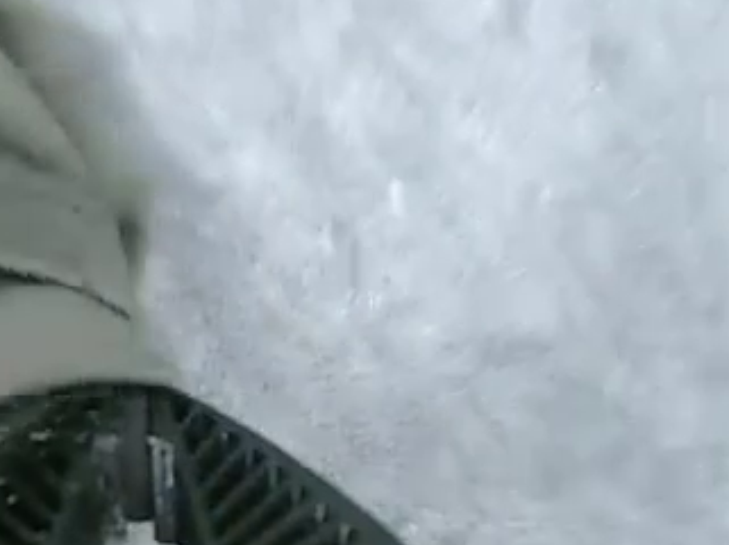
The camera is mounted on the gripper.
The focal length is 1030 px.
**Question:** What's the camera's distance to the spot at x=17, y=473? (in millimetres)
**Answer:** 111 millimetres.

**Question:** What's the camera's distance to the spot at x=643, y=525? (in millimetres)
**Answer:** 200 millimetres.

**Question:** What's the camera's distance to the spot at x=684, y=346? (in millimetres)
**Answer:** 192 millimetres.

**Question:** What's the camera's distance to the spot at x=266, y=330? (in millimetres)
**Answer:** 166 millimetres.

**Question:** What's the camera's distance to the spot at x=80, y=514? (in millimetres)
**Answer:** 110 millimetres.

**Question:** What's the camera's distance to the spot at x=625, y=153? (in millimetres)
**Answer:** 178 millimetres.

